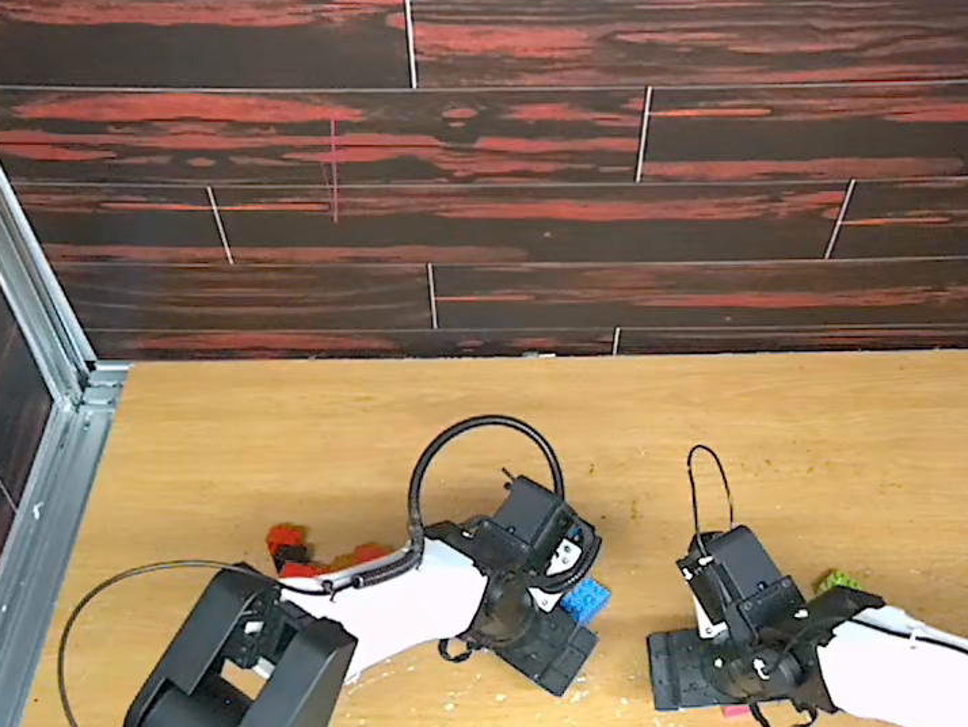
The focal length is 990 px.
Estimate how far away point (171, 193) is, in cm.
104.7
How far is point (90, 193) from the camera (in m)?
1.057
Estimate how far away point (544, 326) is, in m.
1.213
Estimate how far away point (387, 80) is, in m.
0.937
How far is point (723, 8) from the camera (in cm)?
88.7
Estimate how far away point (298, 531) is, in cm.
108.1
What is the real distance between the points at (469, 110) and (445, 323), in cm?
30.5
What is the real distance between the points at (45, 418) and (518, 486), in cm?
72.2
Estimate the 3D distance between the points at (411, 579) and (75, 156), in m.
0.657
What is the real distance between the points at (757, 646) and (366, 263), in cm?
65.2
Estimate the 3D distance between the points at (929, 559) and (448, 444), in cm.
54.3
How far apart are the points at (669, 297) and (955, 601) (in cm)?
46.4
